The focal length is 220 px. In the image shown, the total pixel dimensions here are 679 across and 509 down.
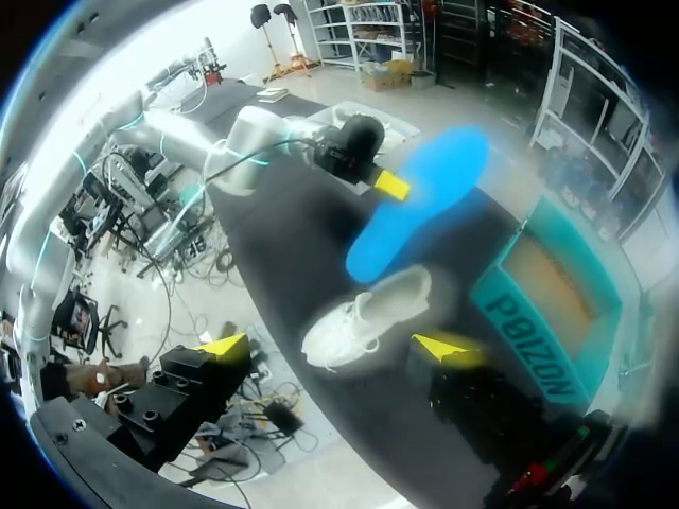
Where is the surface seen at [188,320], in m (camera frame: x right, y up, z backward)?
(-1.097, -0.486, -1.401)

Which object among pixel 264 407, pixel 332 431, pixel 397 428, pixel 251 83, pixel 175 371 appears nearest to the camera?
pixel 175 371

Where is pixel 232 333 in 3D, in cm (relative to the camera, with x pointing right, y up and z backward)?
(-64.6, -49.6, -129.3)

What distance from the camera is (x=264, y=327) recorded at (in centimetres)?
116.3

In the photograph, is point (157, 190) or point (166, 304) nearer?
point (166, 304)

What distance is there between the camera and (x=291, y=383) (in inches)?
39.66

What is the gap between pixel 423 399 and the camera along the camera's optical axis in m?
0.357

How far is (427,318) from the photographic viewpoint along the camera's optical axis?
0.433 metres

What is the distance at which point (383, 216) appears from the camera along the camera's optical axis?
28.0 cm

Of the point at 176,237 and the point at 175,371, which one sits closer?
the point at 175,371

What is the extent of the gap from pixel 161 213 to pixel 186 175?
48.64 inches

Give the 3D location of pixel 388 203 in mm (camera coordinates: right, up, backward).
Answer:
(71, 68, -273)

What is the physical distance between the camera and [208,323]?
1.359 meters

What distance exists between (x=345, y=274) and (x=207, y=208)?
179.9 centimetres

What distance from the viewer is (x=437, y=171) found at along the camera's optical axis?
226 mm

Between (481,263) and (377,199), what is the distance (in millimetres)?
326

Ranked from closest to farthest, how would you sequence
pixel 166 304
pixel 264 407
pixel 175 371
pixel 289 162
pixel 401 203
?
pixel 175 371 < pixel 401 203 < pixel 289 162 < pixel 264 407 < pixel 166 304

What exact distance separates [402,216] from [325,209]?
1.248 ft

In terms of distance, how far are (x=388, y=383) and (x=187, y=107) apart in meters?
3.420

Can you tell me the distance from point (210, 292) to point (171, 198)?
125.9cm

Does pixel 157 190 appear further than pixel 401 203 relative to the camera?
Yes

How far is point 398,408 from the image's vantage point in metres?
0.359

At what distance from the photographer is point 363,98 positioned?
2464mm
